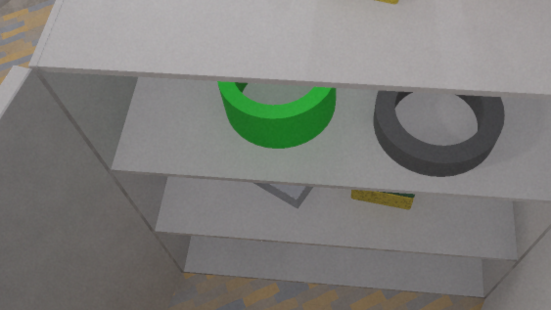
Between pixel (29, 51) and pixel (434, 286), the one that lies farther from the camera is pixel (29, 51).
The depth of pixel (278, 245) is 30 inches.
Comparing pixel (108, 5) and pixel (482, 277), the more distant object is pixel (482, 277).
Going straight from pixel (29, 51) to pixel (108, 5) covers 26 inches.
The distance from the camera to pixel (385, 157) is 19 inches.
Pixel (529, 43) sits 14 inches from the camera.
